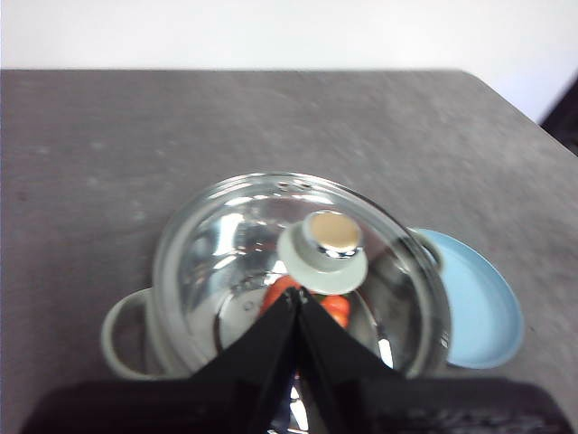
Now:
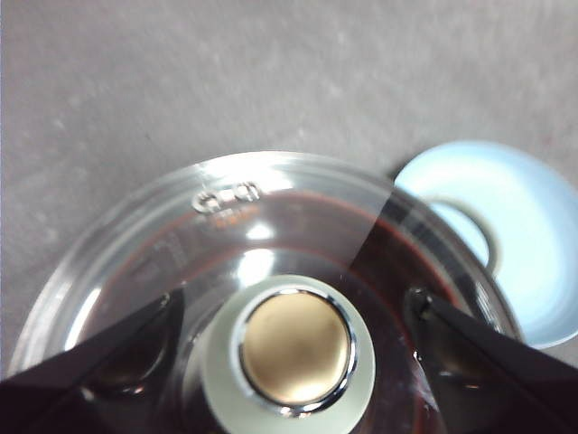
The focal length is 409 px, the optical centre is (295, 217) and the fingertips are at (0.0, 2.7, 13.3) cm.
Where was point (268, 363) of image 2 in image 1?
[324, 235]
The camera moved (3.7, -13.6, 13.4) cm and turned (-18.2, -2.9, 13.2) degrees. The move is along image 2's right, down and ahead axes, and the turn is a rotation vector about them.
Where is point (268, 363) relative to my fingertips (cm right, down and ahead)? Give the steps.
Match in image 1: (324, 235)
Lens distortion: small
Without the rotation = (324, 235) rotated by (18.2, 2.9, -13.2) degrees = (335, 93)
Disparity in y = 93 - 363 = -270 px
Pixels from centre = 93 - 217 = -124 px
Depth = (focal length · move down - pixels from centre · move ahead) / disparity = (409 · (-13.6) - (-124) · 13.4) / (-270) = (-5562.4 - (-1661.6)) / (-270) = -3900.8 / (-270) = 14.4 cm
Right of the camera = (x - centre x) · depth / focal length = (268 - 295) · 14.4 / 409 = -1.0 cm
Down from the camera = (y - centre y) · depth / focal length = (363 - 217) · 14.4 / 409 = 5.1 cm
From the fingertips = (right, down, depth) - fingertips = (-1.0, 5.1, 14.4) - (0.0, 2.7, 13.3) = (-1.0, 2.4, 1.1) cm
Is that point where the fingertips would close? no
